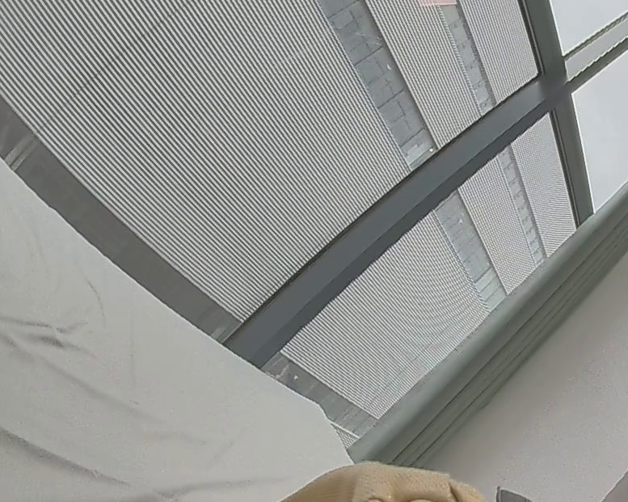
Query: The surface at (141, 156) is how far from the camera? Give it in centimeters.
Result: Approximately 115.5 centimeters
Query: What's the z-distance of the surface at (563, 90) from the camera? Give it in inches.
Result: Approximately 56.5 inches
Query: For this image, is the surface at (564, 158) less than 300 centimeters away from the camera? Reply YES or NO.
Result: YES
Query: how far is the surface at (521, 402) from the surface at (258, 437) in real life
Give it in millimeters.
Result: Approximately 1402 millimeters
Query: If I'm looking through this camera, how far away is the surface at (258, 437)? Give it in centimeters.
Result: Approximately 96.8 centimeters
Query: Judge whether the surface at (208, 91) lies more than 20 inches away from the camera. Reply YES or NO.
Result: YES
